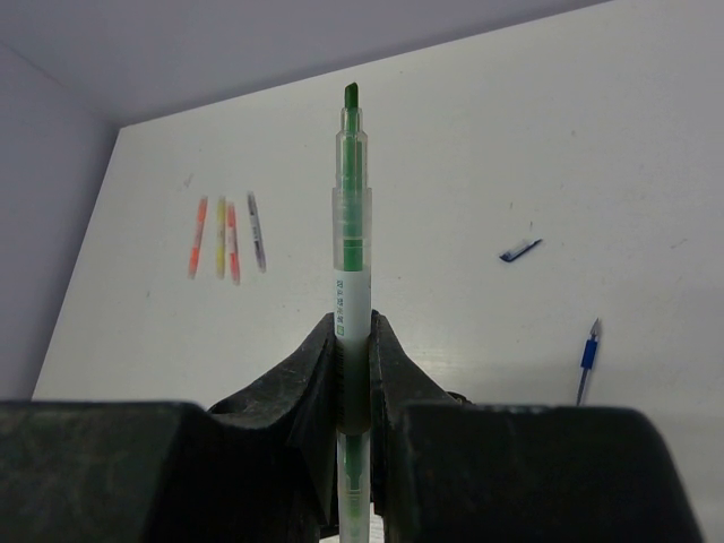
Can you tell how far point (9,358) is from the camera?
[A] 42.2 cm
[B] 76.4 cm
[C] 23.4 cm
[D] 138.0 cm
B
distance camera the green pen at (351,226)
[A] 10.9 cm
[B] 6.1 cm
A
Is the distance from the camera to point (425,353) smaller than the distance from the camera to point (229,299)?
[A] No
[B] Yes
B
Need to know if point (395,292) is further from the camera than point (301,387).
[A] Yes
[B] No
A
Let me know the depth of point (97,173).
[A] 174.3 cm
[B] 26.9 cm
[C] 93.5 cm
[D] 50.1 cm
C
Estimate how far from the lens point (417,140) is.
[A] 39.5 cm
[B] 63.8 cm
B
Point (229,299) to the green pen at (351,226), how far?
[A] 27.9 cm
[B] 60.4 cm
B
